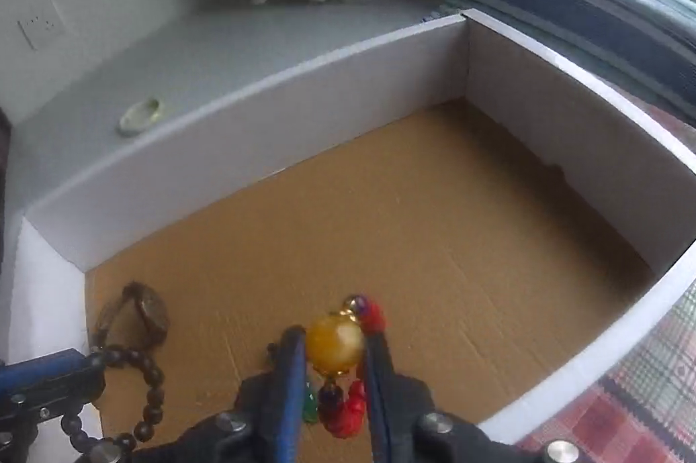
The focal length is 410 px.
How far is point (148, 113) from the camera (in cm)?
52.6
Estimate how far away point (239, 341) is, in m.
0.284
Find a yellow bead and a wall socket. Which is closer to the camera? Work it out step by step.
Yellow bead: at (332, 339), depth ≈ 10.3 cm
Wall socket: at (41, 24), depth ≈ 61.8 cm
Compare the depths: 10.3 < 61.8
Answer: yellow bead
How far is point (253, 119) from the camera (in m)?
0.330
